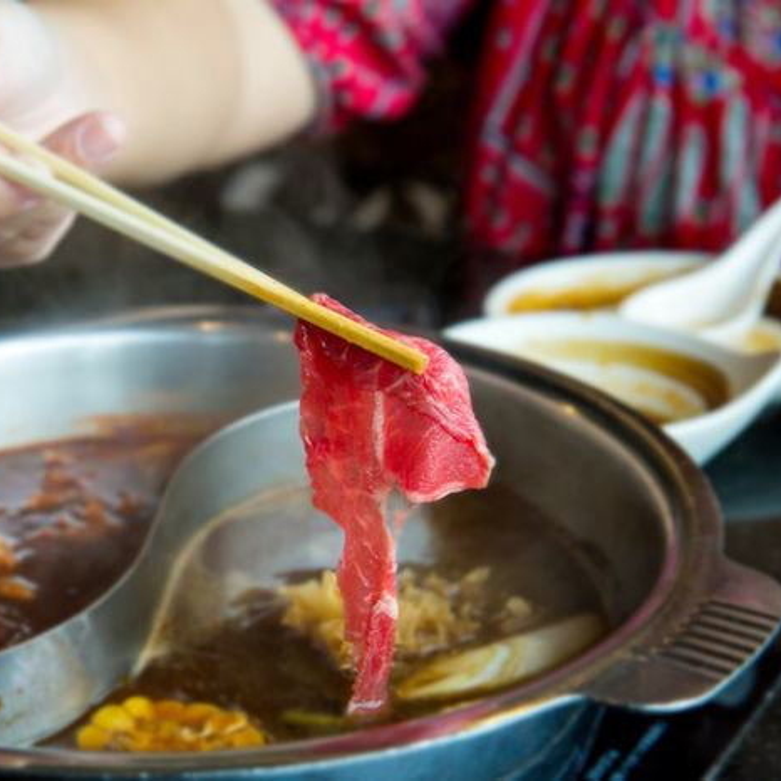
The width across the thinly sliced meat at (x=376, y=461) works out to 2.1 in.
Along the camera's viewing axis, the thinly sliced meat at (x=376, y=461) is 18.8 in out.
